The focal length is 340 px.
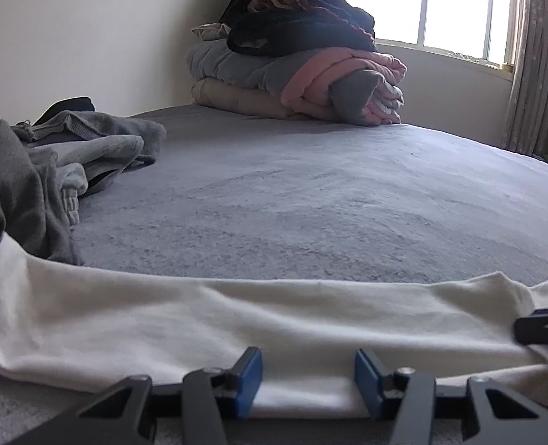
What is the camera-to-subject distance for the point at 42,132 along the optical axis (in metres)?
0.396

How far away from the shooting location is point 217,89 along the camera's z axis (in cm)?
119.3

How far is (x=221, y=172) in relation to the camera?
0.450 metres

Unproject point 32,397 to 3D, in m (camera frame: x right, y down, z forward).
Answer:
(-0.124, 0.079, 0.120)

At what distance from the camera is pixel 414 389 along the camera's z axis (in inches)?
3.12

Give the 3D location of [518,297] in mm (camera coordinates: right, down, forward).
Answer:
(170, 46, 189)

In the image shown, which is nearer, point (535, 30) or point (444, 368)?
point (444, 368)

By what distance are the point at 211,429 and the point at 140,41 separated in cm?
203.8

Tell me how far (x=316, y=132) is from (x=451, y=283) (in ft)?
2.196

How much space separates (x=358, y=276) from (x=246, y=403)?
0.149 metres

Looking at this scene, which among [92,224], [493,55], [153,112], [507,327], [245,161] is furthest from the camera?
[493,55]

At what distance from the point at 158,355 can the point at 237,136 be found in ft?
2.008

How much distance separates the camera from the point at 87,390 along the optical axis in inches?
5.06

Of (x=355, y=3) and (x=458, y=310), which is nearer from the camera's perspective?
(x=458, y=310)

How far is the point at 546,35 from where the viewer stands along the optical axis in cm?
141.8

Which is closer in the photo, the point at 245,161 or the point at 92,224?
the point at 92,224

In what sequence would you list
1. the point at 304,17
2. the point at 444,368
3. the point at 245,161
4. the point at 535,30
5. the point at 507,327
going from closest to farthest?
the point at 444,368 → the point at 507,327 → the point at 245,161 → the point at 304,17 → the point at 535,30

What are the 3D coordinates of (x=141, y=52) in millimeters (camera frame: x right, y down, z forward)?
(-758, -980, 1652)

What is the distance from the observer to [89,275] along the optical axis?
18.8 cm

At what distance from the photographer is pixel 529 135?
169.3cm

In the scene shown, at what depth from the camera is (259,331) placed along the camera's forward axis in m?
0.170

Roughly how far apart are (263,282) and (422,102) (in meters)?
2.326

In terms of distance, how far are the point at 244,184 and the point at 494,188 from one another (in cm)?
45.0
